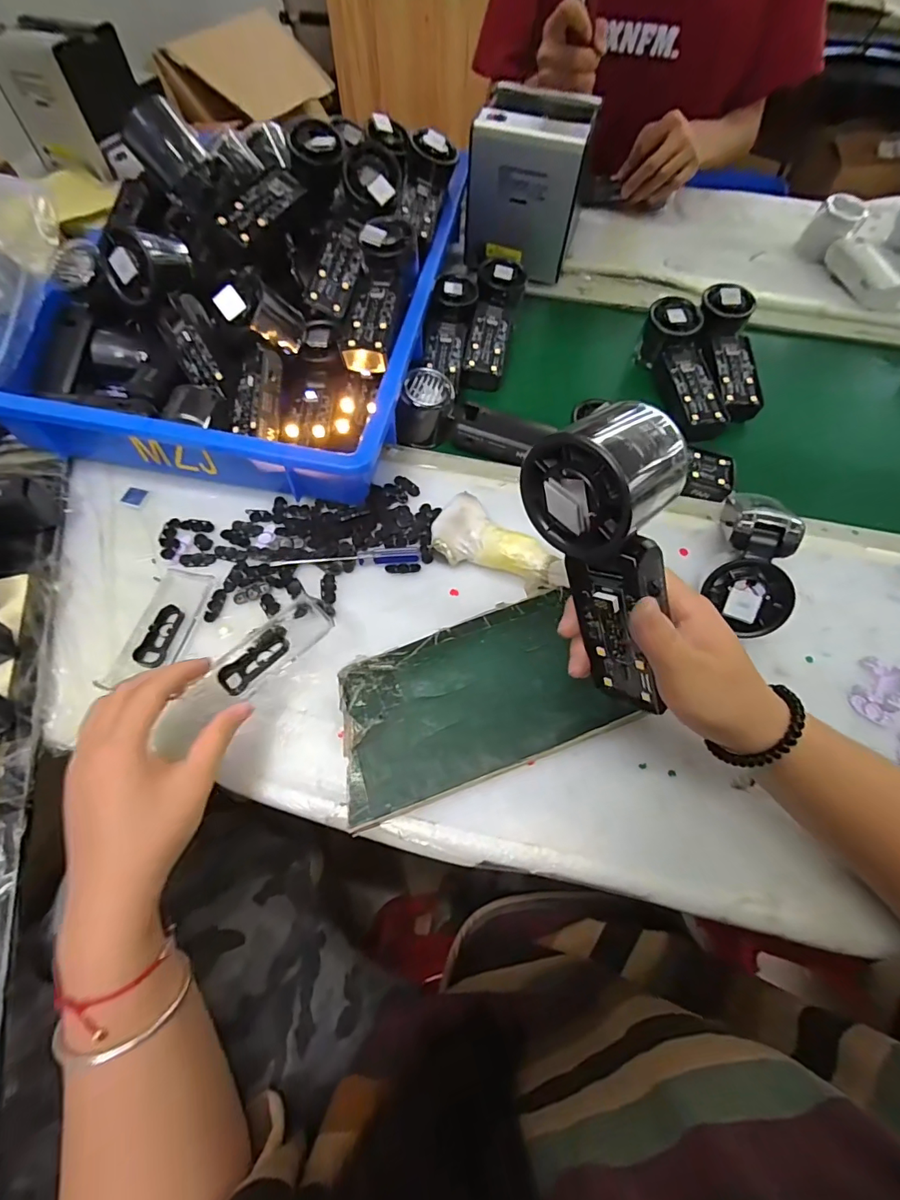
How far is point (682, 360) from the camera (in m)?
0.481
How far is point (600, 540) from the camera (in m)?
0.221
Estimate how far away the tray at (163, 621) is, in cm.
37.9
